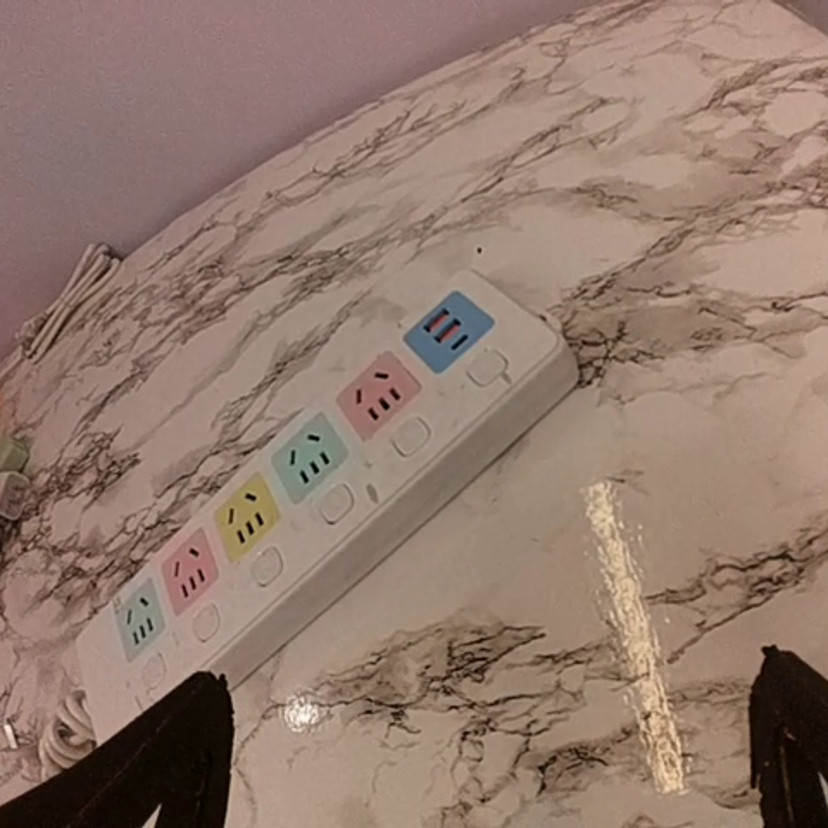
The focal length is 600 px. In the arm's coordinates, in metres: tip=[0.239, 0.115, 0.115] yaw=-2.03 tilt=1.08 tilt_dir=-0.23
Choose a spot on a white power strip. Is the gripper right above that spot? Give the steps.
White power strip: pixel (451, 371)
Going straight down, the gripper lands at: (611, 727)
Gap right in the picture ≈ -0.046 m
Gap up in the picture ≈ 0.142 m
Picture right, in the arm's axes = (cos(yaw), sin(yaw)) = (cos(-2.03), sin(-2.03)) = (-0.443, -0.896)
Picture up, in the arm's axes = (-sin(yaw), cos(yaw)) = (0.896, -0.443)
Move = gap right · picture right + gap up · picture up = -0.046 · (-0.443, -0.896) + 0.142 · (0.896, -0.443) = (0.148, -0.022) m
Target = tip + move = (0.239, 0.115) + (0.148, -0.022) = (0.387, 0.093) m
Distance to move = √(0.148² + (-0.022)²) = 0.150 m
Lined up (within 0.02 m)? 0.150 ≥ 0.02, so no
